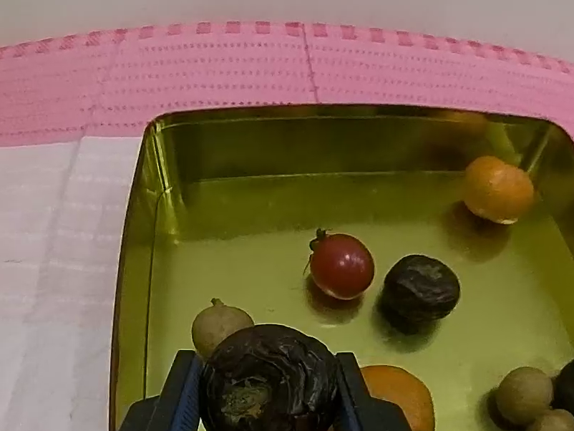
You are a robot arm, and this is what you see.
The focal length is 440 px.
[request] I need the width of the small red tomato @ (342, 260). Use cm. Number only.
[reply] 2.8
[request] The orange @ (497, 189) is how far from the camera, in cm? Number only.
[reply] 20.2
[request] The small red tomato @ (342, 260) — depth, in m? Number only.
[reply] 0.182
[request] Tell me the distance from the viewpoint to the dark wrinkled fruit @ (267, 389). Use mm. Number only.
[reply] 103
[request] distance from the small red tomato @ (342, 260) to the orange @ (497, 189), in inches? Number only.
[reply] 3.8
